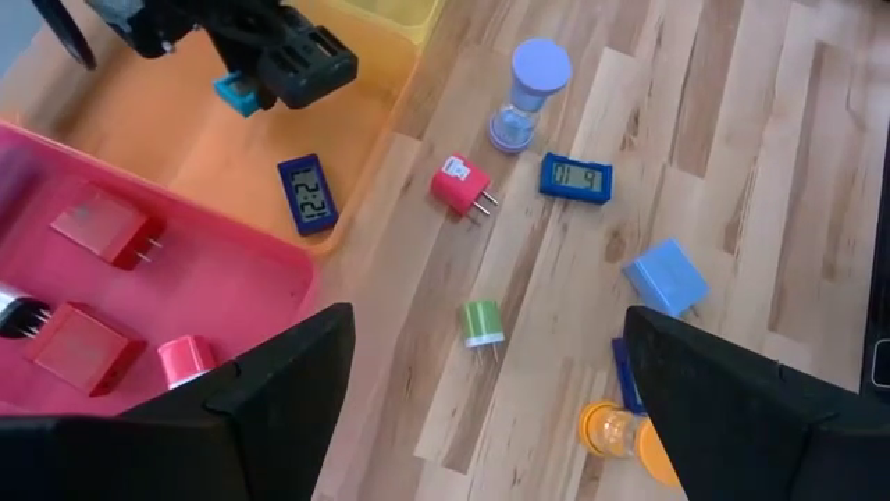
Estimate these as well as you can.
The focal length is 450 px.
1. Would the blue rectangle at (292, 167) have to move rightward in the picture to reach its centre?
yes
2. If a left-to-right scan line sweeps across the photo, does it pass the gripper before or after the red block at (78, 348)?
after
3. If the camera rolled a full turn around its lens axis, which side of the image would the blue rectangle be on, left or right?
left
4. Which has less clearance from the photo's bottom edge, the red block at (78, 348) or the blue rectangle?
the red block
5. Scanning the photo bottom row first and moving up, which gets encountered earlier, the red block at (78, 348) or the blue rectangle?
the red block
